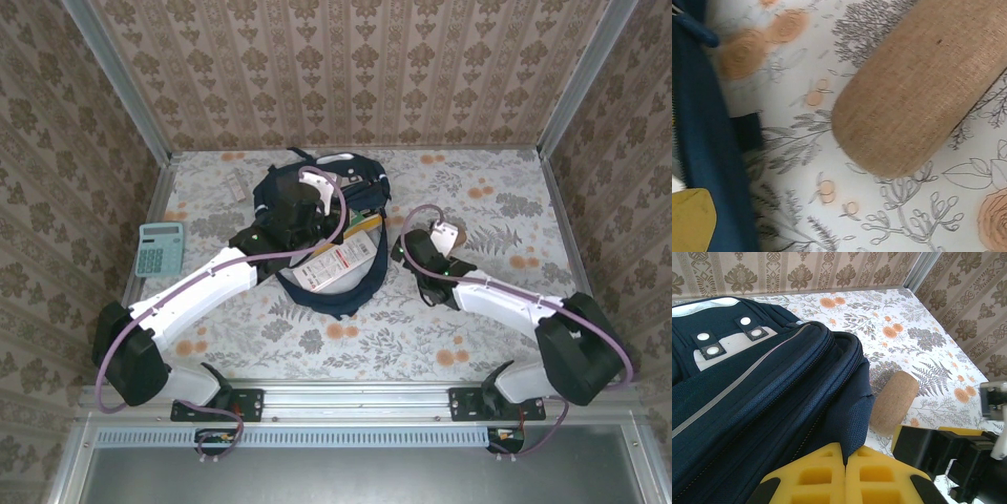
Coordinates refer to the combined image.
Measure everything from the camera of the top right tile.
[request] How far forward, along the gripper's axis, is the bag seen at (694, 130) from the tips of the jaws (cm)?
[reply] 6.7 cm
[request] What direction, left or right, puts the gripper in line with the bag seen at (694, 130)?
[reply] left
